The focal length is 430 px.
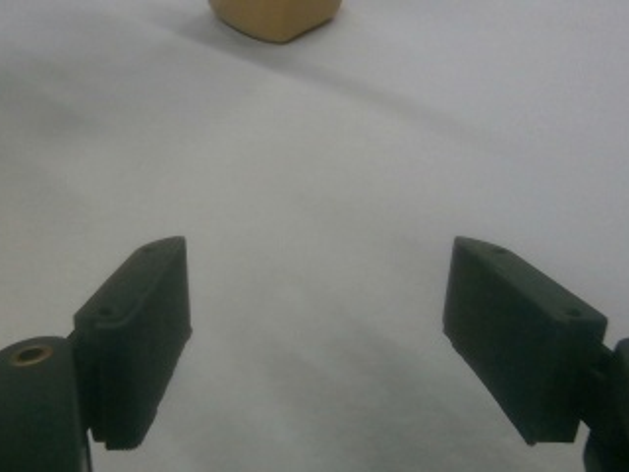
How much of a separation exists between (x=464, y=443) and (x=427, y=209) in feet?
0.267

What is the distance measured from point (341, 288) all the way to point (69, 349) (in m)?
0.094

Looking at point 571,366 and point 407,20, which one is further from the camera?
point 407,20

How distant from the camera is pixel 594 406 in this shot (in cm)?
6.8

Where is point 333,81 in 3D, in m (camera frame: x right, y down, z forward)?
(0.009, -0.079, 0.219)

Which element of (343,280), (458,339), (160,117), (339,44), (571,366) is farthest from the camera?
(339,44)

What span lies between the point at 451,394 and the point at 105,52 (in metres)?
0.255

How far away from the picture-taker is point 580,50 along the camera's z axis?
23.2 cm

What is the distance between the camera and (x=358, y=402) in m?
0.120

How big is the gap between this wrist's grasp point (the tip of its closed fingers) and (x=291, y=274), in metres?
0.036

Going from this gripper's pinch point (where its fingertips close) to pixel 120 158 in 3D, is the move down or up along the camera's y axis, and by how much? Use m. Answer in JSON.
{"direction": "up", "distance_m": 0.041}

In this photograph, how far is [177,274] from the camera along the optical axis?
0.278ft

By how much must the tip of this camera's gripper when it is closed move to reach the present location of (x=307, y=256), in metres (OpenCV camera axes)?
(-0.002, 0.001, 0.039)

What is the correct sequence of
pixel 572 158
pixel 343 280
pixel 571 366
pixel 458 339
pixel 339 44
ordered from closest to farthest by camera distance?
pixel 571 366 < pixel 458 339 < pixel 343 280 < pixel 572 158 < pixel 339 44

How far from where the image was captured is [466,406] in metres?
0.120

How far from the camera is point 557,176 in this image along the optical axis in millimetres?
175

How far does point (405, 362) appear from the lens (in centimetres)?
12.7

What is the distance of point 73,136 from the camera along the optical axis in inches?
7.70

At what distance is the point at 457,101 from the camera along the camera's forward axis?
0.678ft

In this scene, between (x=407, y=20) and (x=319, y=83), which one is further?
(x=407, y=20)

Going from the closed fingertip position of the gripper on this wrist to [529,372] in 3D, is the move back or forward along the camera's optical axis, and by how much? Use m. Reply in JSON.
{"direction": "back", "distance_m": 0.039}

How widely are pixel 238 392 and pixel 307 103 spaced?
14.0 cm

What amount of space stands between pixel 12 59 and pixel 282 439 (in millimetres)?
270

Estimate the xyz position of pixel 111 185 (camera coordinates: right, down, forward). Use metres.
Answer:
(-0.086, -0.021, 0.175)

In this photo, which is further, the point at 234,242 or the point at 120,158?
the point at 120,158

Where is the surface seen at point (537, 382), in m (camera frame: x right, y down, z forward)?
(0.036, 0.024, 0.072)
